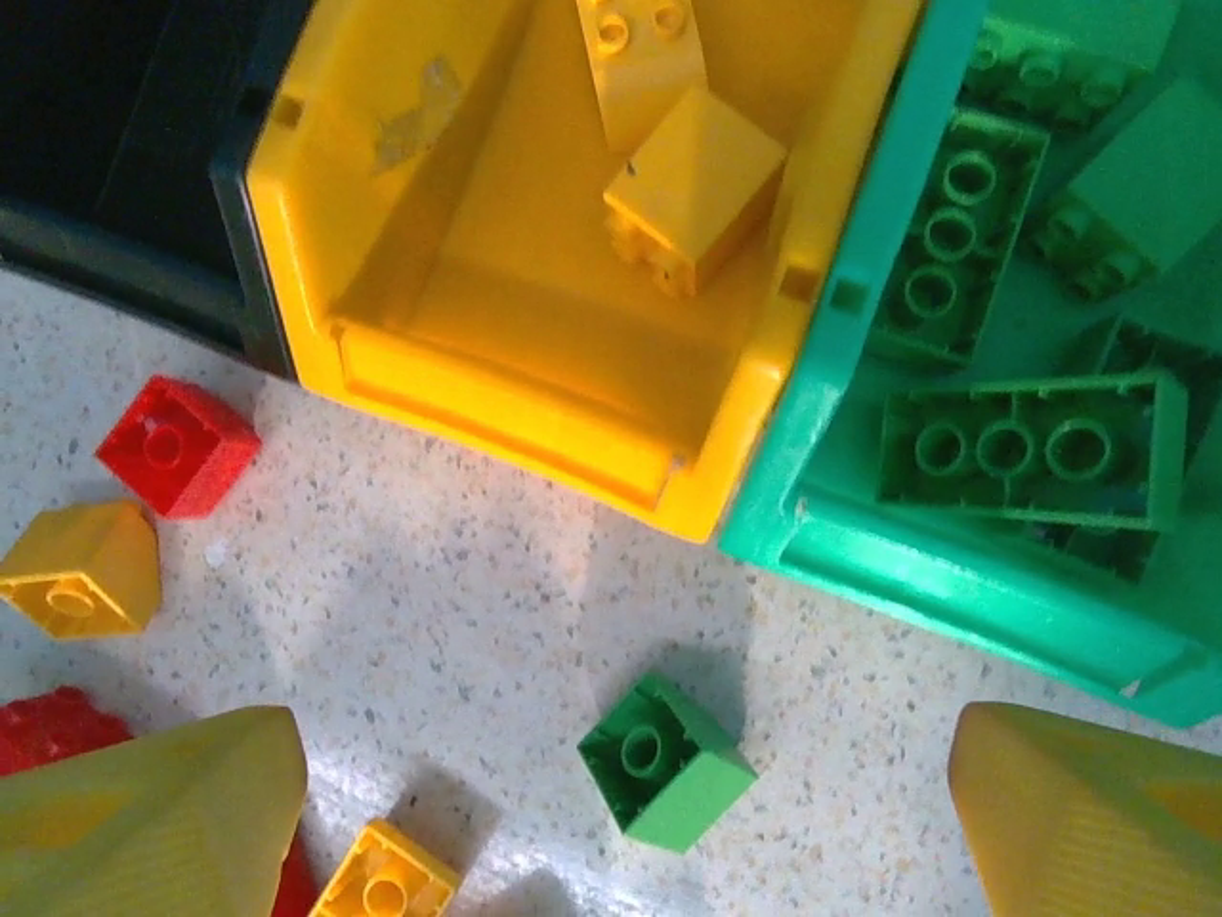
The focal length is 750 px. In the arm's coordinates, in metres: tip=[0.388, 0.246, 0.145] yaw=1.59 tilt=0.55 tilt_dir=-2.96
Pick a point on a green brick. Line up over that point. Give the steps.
Green brick: at (669, 772)
Spot straight below the gripper: (666, 620)
Offset right in the picture: about 0.001 m
Offset up in the picture: about -0.037 m
Picture right, in the arm's axes = (cos(yaw), sin(yaw)) = (cos(1.59), sin(1.59)) = (-0.019, 1.000)
Picture up, in the arm's axes = (-sin(yaw), cos(yaw)) = (-1.000, -0.019)
Move = offset right * picture right + offset up * picture up = 0.001 * (-0.019, 1.000) + (-0.037) * (-1.000, -0.019) = (0.037, 0.002) m
New position = tip + move = (0.388, 0.246) + (0.037, 0.002) = (0.425, 0.248) m
Distance to move = sqrt(0.037^2 + 0.002^2) = 0.037 m
Lined up to begin with (within 0.02 m)? 0.037 >= 0.02, so no
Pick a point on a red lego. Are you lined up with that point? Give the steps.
Red lego: at (180, 447)
Spot straight below the gripper: (666, 620)
Offset right in the picture: about -0.143 m
Offset up in the picture: about 0.052 m
Picture right, in the arm's axes = (cos(yaw), sin(yaw)) = (cos(1.59), sin(1.59)) = (-0.019, 1.000)
Picture up, in the arm's axes = (-sin(yaw), cos(yaw)) = (-1.000, -0.019)
Move = offset right * picture right + offset up * picture up = -0.143 * (-0.019, 1.000) + 0.052 * (-1.000, -0.019) = (-0.049, -0.144) m
New position = tip + move = (0.388, 0.246) + (-0.049, -0.144) = (0.339, 0.102) m
Distance to move = sqrt((-0.049)^2 + (-0.144)^2) = 0.152 m
Lined up (within 0.02 m)? 0.152 >= 0.02, so no
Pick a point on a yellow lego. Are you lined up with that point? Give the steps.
Yellow lego: at (83, 574)
Spot straight below the gripper: (666, 620)
Offset right in the picture: about -0.167 m
Offset up in the picture: about 0.015 m
Picture right, in the arm's axes = (cos(yaw), sin(yaw)) = (cos(1.59), sin(1.59)) = (-0.019, 1.000)
Picture up, in the arm's axes = (-sin(yaw), cos(yaw)) = (-1.000, -0.019)
Move = offset right * picture right + offset up * picture up = -0.167 * (-0.019, 1.000) + 0.015 * (-1.000, -0.019) = (-0.012, -0.167) m
New position = tip + move = (0.388, 0.246) + (-0.012, -0.167) = (0.376, 0.079) m
Distance to move = sqrt((-0.012)^2 + (-0.167)^2) = 0.167 m
Lined up (within 0.02 m)? 0.167 >= 0.02, so no
